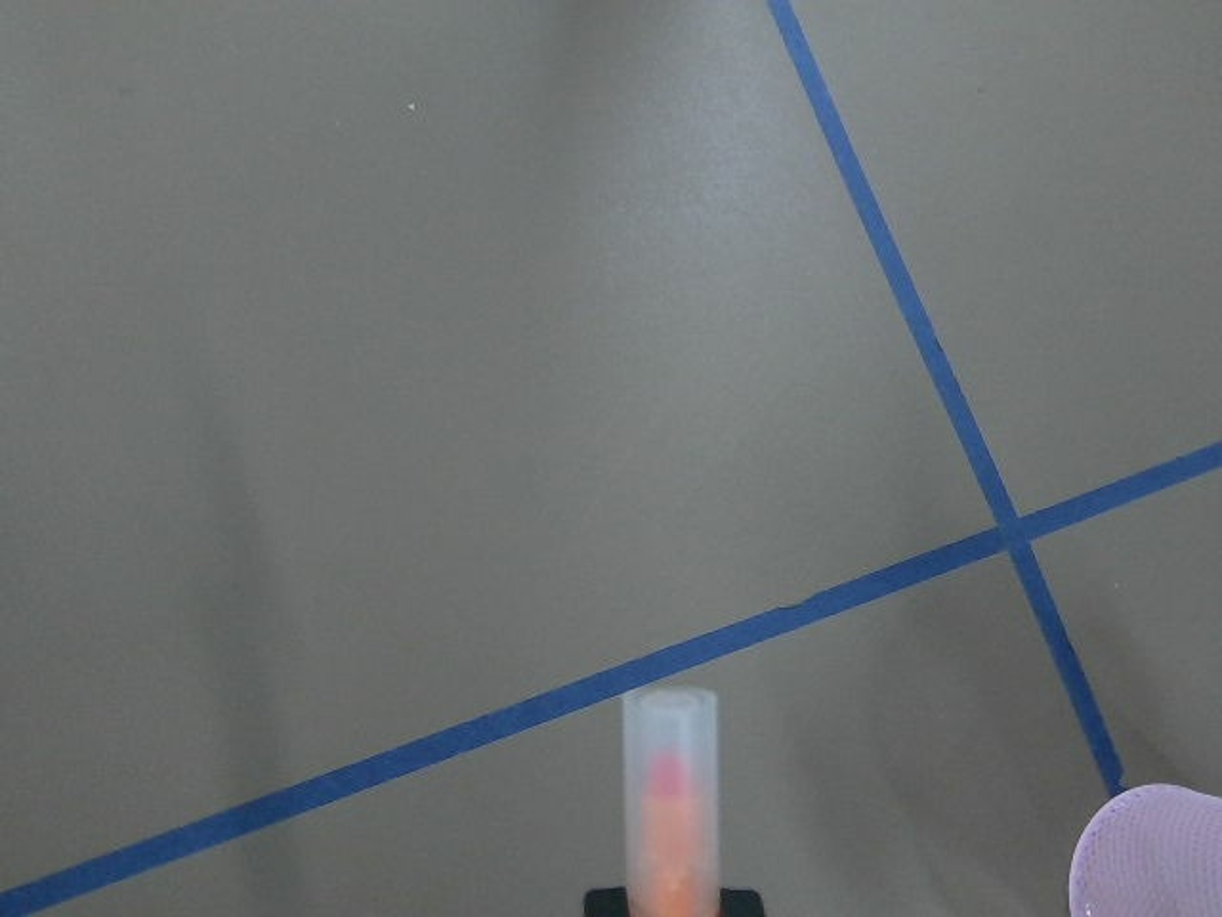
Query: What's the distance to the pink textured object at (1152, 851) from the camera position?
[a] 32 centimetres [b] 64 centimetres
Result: a
